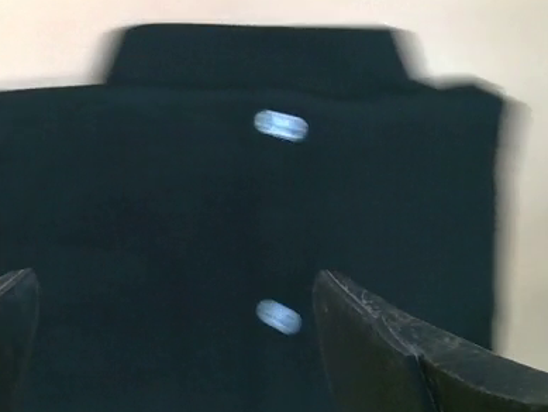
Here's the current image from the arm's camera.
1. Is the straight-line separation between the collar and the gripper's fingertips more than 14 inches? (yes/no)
No.
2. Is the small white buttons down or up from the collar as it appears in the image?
down
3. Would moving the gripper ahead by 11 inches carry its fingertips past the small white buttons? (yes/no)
Yes.
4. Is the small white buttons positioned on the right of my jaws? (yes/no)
Yes.
